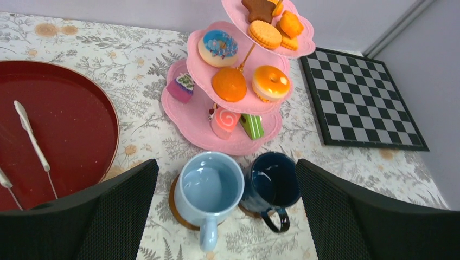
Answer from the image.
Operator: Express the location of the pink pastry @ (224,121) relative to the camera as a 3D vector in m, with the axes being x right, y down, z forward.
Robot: [-0.013, -0.021, 0.444]
